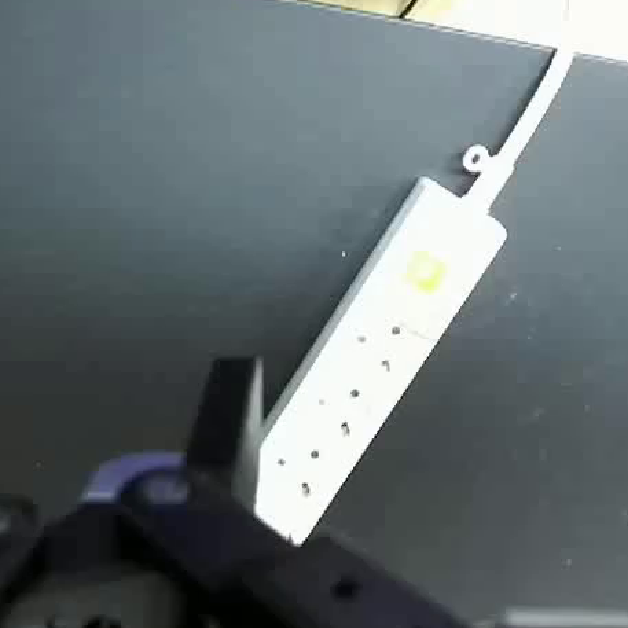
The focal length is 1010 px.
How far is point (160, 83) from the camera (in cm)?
52.6
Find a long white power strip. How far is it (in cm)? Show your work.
Pixel: (434, 252)
Endpoints: (323, 331), (407, 386)
Span in pixels = sqrt((407 - 323)**2 + (386 - 331)**2) = 100 px
Real span ~ 5.5 cm
Depth = focal length * real span / span in pixels = 1010 * 5.5 / 100 = 55.5 cm
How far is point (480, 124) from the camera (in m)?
0.539
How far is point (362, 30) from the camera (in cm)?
52.5
